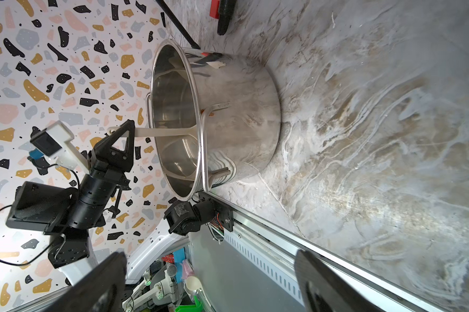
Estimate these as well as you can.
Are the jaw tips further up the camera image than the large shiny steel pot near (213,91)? No.
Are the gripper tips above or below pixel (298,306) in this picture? In the picture, the gripper tips are above pixel (298,306).
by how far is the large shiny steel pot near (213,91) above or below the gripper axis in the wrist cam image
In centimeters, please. Should be 5.5 cm up.
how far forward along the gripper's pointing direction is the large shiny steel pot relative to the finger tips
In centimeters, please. About 19.3 cm.
